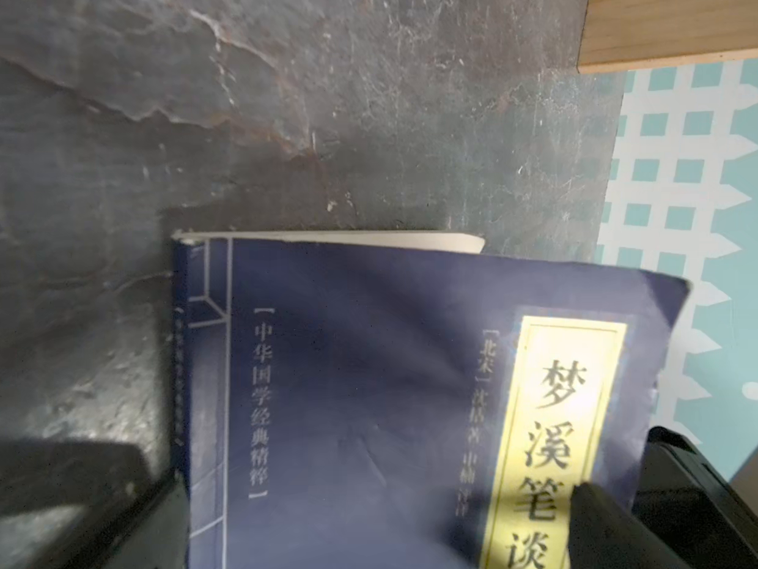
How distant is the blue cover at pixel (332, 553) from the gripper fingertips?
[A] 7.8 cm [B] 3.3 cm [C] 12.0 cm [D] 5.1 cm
[B] 3.3 cm
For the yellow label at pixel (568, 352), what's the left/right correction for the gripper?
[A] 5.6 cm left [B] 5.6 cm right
[B] 5.6 cm right
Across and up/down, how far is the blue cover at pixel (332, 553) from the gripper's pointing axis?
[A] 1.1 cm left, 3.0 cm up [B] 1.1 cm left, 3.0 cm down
[B] 1.1 cm left, 3.0 cm down
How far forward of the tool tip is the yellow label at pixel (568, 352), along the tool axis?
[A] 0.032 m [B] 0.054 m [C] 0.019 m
[A] 0.032 m
